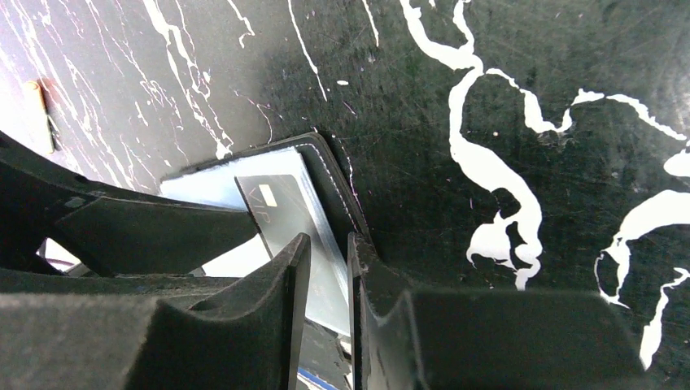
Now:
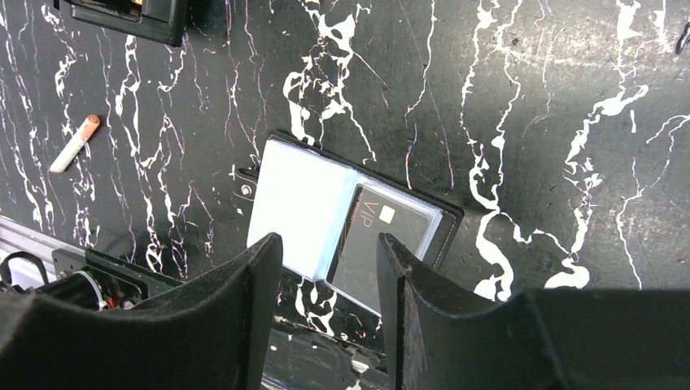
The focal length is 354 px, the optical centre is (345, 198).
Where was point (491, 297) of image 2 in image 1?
[506, 257]
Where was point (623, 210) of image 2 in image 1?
out of view
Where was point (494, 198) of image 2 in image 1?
[464, 39]
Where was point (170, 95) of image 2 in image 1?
[55, 29]
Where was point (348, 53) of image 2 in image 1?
out of view
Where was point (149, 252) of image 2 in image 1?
hidden
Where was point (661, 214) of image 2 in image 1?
out of view
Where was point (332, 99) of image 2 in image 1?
out of view
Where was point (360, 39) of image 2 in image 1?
out of view
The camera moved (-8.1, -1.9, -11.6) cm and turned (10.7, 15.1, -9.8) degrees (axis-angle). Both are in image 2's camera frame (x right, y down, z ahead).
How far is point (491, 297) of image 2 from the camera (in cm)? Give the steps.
In image 1: (506, 257)
Lens distortion: small
Corrected for the turn = (506, 257) rotated by (-10.7, -15.1, 9.8) degrees = (392, 339)
Disparity in x = 392 - 491 = -99 px
Pixels from centre = 392 - 345 = 47 px
Depth = (focal length * move right - pixels from centre * move ahead) / disparity = (354 * (-8.1) - 47 * (-11.6)) / (-99) = (-2867.4 - (-545.2)) / (-99) = -2322.2 / (-99) = 23.5 cm
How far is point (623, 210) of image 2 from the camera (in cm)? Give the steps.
In image 1: out of view, so can't triangulate
Depth by eye: about 18.8 cm
